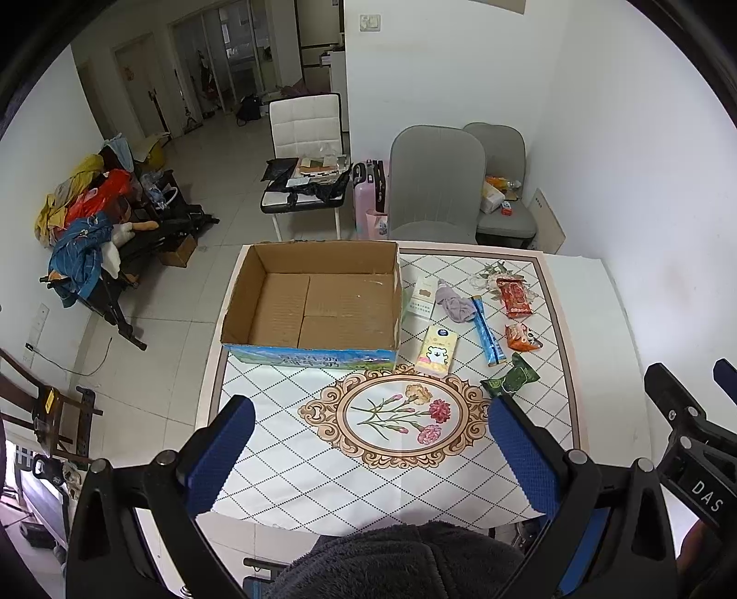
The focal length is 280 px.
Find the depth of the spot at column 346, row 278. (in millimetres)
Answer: about 668 millimetres
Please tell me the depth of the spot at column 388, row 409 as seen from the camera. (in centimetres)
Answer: about 52.4 centimetres
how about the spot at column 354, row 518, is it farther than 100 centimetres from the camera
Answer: no
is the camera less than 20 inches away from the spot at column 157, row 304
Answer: no
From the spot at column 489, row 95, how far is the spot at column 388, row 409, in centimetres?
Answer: about 140.0 centimetres
